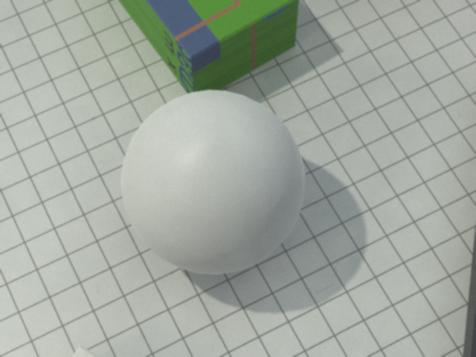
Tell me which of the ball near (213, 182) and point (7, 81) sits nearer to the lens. The ball near (213, 182) is closer to the camera.
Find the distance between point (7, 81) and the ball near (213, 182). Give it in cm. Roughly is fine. ~13 cm
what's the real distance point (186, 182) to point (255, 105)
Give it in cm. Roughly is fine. It's about 4 cm.
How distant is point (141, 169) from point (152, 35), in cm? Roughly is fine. Roughly 9 cm.
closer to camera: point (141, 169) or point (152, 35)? That's point (141, 169).
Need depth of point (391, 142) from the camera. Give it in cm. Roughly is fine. I'd say 40 cm.
